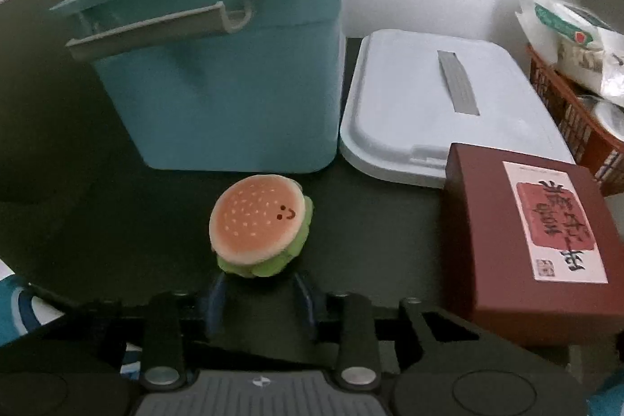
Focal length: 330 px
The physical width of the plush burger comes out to 5.0 cm.
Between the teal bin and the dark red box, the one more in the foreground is the dark red box.
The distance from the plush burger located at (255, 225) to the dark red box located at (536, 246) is 13.2 cm.
